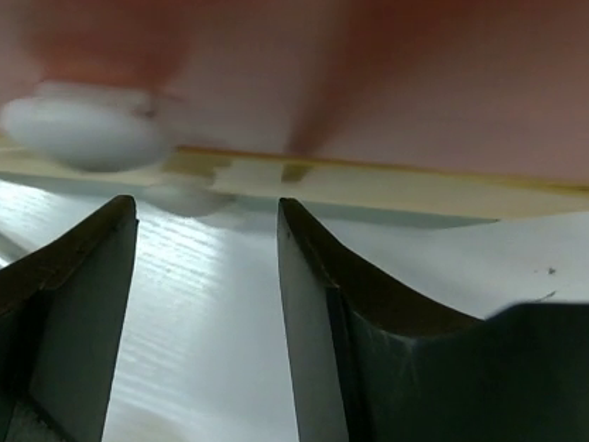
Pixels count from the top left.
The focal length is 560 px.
The knob at pixel (79, 127) is located 0.09 m from the end effector's fingertips.
